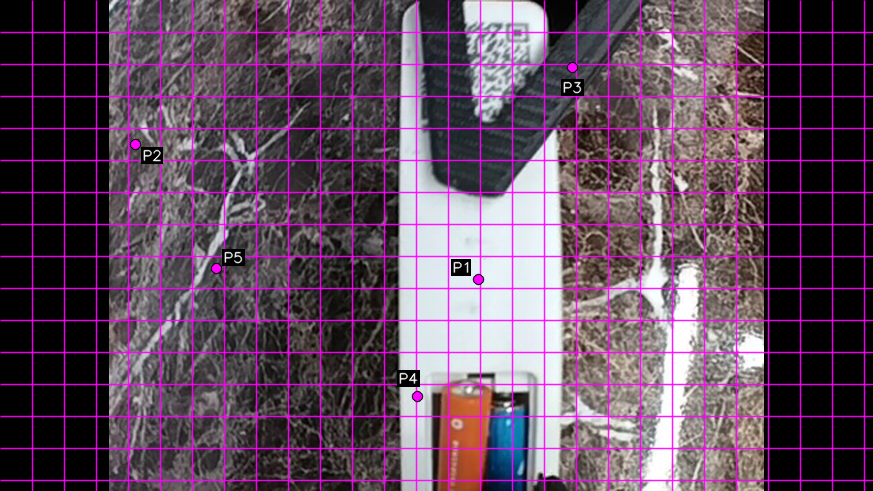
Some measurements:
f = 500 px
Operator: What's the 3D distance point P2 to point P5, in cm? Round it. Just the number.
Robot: 12
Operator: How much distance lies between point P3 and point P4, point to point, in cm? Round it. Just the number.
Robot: 8
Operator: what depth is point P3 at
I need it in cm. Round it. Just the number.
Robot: 10
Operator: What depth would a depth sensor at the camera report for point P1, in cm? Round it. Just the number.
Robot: 10
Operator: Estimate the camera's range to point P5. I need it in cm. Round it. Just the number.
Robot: 24
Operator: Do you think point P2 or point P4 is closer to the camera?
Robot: point P4
